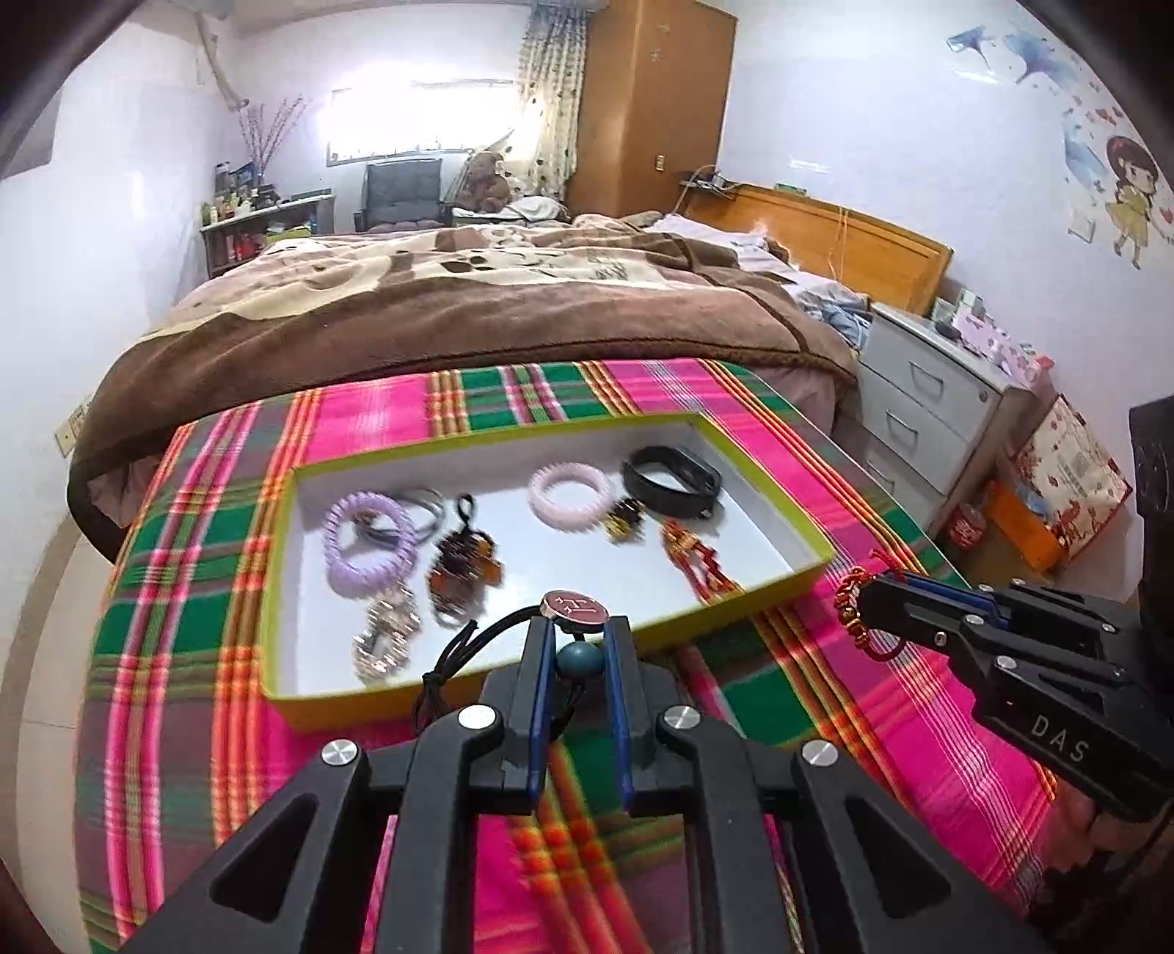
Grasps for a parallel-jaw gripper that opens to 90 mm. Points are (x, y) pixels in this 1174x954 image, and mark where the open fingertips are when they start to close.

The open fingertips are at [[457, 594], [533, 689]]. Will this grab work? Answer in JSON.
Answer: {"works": false, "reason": "finger_hits_object"}

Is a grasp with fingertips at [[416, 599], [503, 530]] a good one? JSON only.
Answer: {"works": false, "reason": "slips"}

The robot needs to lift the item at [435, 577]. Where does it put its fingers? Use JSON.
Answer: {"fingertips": [[431, 543], [495, 596]]}

